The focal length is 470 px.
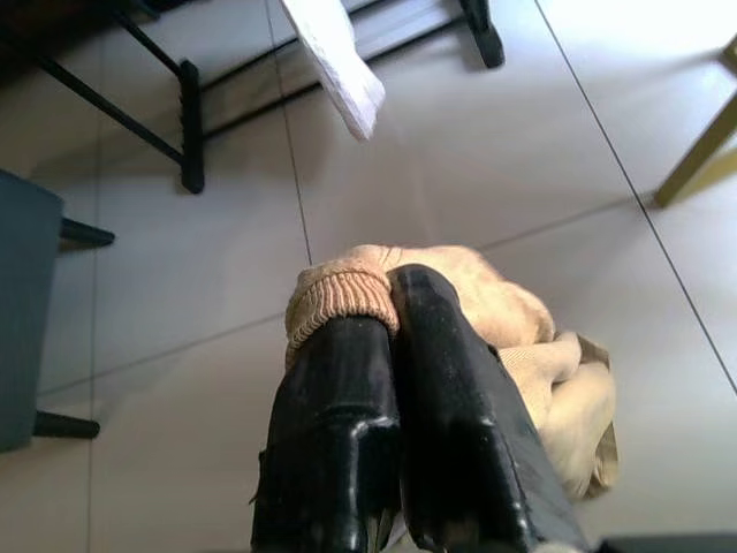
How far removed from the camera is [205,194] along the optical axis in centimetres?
100.2

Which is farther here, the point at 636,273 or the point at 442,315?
the point at 636,273

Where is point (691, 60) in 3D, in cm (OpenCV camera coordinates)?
(51.9, -33.6, 73.0)

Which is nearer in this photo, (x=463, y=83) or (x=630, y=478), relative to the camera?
(x=630, y=478)

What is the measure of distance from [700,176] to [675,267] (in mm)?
146

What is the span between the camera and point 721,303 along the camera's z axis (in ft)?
2.059

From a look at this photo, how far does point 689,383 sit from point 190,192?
979 mm

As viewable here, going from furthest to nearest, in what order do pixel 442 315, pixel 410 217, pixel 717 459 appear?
pixel 410 217, pixel 717 459, pixel 442 315

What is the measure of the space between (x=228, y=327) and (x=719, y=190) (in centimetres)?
83.7

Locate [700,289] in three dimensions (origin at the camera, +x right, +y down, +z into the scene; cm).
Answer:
(46.9, 2.7, 64.1)

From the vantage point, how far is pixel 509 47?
0.850 meters

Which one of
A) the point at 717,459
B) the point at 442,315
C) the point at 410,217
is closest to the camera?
the point at 442,315

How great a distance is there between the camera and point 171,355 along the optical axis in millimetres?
904

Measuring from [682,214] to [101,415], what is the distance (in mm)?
1124

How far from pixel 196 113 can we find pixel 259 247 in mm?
406

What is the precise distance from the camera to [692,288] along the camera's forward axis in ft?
2.113

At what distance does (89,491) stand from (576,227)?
1037 mm

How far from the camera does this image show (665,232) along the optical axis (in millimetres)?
679

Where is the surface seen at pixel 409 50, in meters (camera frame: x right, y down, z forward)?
(0.085, -0.445, 0.925)

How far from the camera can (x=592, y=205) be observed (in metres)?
0.714

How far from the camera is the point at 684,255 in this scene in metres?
0.660

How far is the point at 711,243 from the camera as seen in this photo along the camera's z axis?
65.3 cm

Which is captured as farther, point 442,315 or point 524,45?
point 524,45
